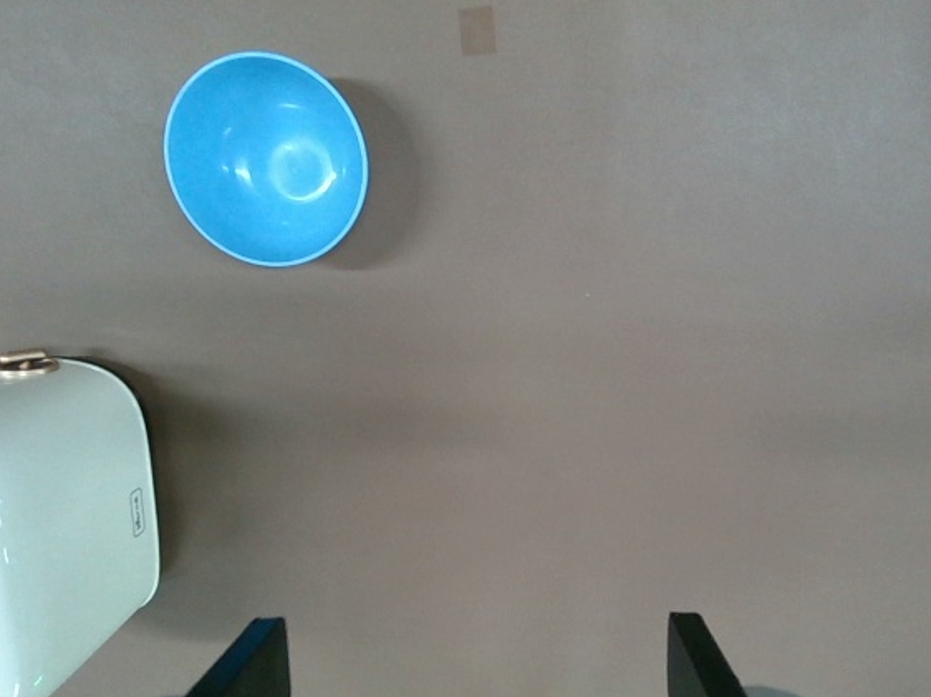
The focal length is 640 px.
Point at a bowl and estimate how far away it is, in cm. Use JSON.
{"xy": [264, 146], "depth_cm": 45.8}
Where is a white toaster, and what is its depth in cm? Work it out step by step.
Pixel: (73, 542)
Opposite edges: (72, 361), (72, 672)
Apparent size = 672 − 361 = 311 px
True size ≈ 22.8 cm
Depth = focal length × true size / apparent size = 640 × 22.8 / 311 = 46.9 cm
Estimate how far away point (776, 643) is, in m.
0.577
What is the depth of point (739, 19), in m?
0.437
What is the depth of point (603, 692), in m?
0.595
